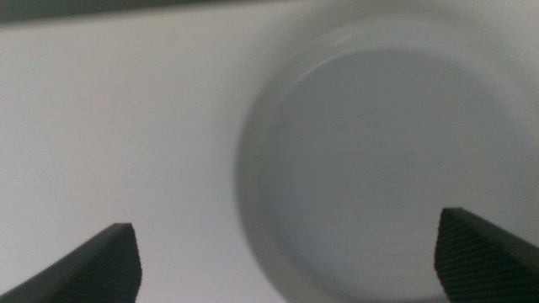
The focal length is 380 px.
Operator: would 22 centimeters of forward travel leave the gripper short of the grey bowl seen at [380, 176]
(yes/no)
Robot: No
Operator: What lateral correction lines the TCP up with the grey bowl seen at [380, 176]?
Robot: 5.9 centimeters to the right
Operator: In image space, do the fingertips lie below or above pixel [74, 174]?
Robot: Below
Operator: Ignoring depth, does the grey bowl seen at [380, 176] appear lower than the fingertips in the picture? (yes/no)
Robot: No
